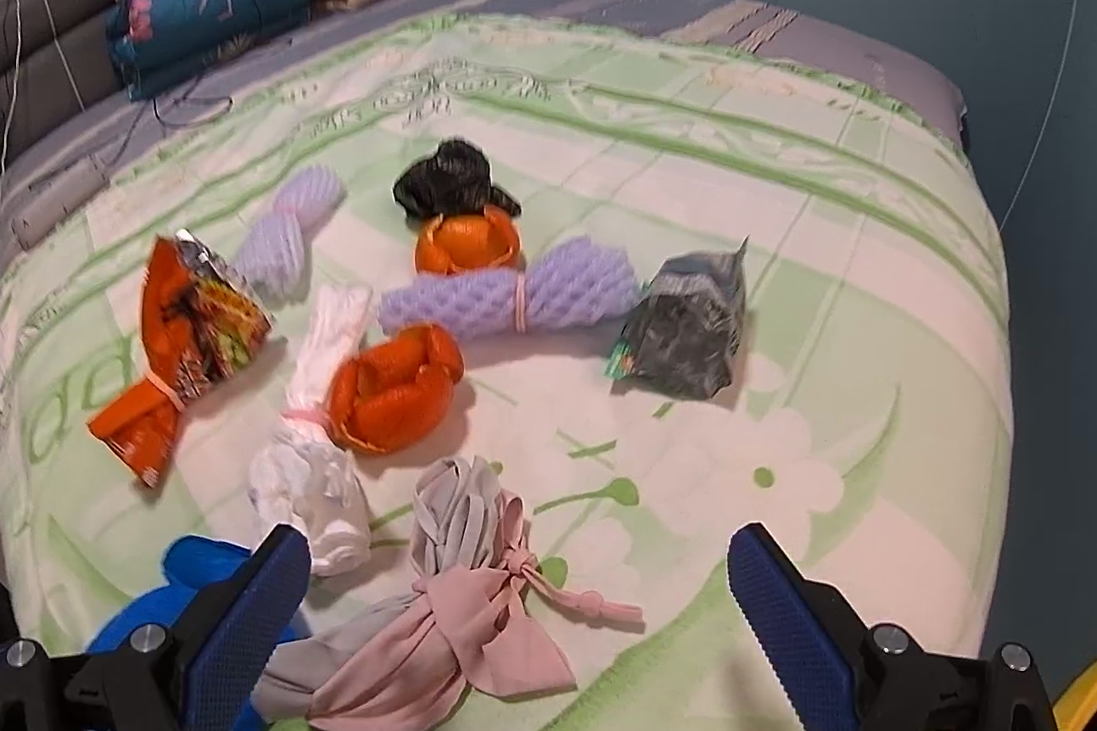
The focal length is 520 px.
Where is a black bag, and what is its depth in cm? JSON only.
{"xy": [454, 185], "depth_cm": 31.3}
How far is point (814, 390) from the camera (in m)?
0.218
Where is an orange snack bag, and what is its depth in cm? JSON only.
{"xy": [182, 355], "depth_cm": 23.0}
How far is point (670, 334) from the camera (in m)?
0.214
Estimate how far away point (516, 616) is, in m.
0.161
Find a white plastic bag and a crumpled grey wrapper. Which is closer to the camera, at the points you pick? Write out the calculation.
White plastic bag: at (309, 482), depth: about 16.9 cm
Crumpled grey wrapper: at (683, 337), depth: about 21.2 cm
Compare the depths: 16.9 < 21.2
Closer to the camera: white plastic bag
